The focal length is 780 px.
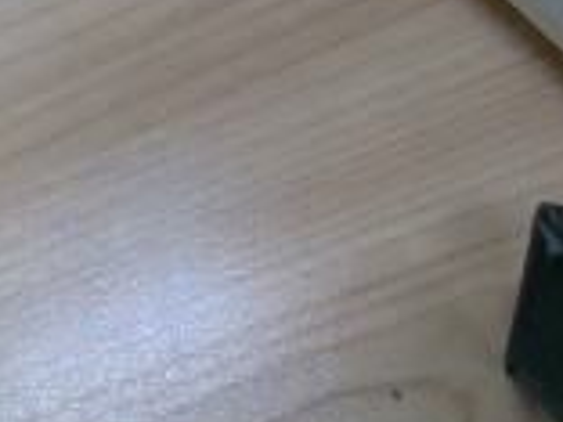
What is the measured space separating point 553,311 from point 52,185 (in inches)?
3.28

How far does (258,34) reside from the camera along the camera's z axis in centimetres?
15.9

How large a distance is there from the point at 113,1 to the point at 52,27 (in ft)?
0.045

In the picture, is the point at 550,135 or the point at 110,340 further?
the point at 550,135

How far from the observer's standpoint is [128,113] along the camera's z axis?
14.6 cm

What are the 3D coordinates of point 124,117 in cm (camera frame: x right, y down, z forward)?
(-3.0, -1.8, 14.5)

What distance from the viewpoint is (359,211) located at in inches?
5.71

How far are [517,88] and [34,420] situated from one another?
0.365 ft

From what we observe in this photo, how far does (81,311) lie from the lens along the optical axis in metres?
0.128

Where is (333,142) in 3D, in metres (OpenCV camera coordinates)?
(0.009, -0.013, 0.151)

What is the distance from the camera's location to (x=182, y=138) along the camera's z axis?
0.145 m

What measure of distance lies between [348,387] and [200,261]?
0.033 m

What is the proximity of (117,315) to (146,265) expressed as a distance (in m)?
0.010

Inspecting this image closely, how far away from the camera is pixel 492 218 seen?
14.9 cm

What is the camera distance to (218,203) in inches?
5.54

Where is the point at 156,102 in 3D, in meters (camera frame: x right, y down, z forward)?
(-0.024, -0.020, 0.148)

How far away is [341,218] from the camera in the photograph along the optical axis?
0.144m

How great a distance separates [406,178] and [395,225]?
0.010m

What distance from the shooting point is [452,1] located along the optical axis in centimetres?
17.1
